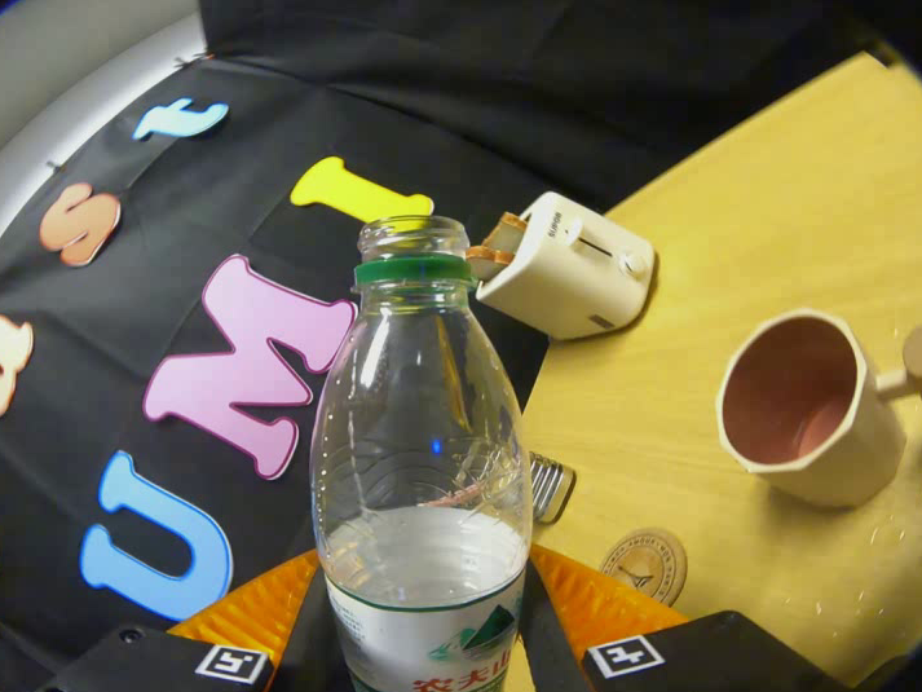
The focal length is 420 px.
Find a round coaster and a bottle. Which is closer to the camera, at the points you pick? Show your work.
Round coaster: pixel (645, 562), depth: about 26.8 cm
Bottle: pixel (422, 499), depth: about 9.2 cm
Comparison: 9.2 < 26.8
Closer: bottle
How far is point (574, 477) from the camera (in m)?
0.440
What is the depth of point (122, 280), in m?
0.630
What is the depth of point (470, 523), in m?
0.094
